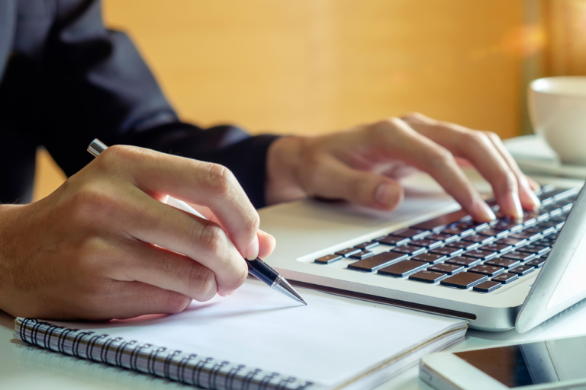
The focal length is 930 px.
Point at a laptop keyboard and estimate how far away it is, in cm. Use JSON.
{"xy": [466, 247], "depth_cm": 56.6}
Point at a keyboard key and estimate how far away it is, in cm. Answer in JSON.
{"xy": [377, 261], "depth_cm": 53.6}
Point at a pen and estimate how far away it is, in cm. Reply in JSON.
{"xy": [252, 264], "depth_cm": 49.9}
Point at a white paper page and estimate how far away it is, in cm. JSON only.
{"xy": [286, 332], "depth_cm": 45.5}
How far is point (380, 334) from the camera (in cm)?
45.2
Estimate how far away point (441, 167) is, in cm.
67.1
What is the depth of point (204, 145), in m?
0.83
